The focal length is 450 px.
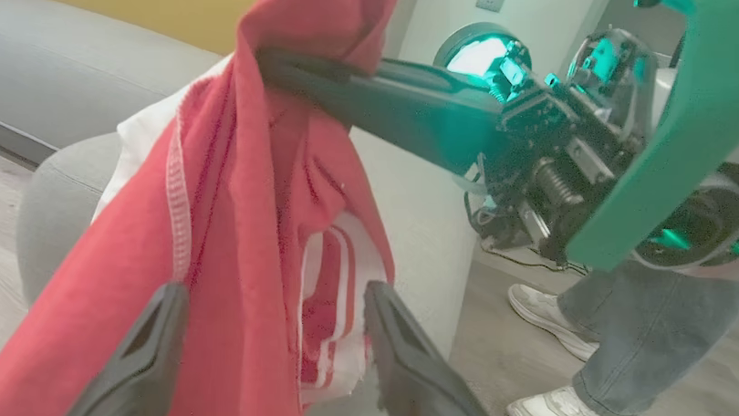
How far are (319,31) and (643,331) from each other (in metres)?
0.884

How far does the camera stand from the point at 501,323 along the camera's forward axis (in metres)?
1.229

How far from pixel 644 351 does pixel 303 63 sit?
35.24 inches

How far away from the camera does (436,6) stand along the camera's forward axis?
1.865 meters

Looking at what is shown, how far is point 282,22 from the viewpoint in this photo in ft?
0.491

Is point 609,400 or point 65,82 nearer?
point 609,400

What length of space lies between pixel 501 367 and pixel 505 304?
0.311 meters

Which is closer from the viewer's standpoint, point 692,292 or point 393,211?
point 393,211

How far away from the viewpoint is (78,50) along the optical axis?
3.285ft

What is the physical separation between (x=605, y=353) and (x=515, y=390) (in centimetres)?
21.3

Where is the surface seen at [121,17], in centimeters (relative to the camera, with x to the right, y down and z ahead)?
(-92.6, -72.3, 158.2)

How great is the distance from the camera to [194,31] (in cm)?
151.7

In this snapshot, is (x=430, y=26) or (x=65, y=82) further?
(x=430, y=26)

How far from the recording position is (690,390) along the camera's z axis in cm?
124.9

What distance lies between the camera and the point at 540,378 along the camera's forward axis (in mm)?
1071

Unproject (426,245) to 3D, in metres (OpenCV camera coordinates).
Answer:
(0.071, 0.050, 0.602)

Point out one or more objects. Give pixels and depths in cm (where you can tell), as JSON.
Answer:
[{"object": "seat", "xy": [59, 202], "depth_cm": 50.7}, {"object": "hanging cloth", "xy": [237, 291]}]

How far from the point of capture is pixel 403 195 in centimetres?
70.0
